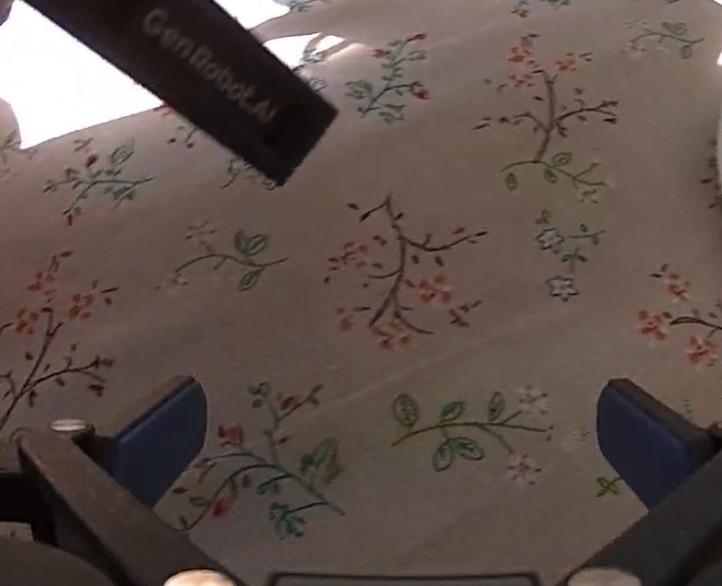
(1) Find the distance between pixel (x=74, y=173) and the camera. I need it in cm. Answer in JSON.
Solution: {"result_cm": 24.2}
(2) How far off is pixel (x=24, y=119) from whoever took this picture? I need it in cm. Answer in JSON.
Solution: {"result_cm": 25.9}
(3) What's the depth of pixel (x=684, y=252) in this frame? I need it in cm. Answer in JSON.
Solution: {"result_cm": 21.1}
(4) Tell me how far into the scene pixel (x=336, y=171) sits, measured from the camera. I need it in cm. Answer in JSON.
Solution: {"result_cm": 23.6}
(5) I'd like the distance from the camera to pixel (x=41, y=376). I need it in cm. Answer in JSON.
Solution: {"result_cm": 19.8}
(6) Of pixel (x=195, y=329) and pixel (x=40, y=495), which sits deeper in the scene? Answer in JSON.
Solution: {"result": "pixel (x=195, y=329)"}
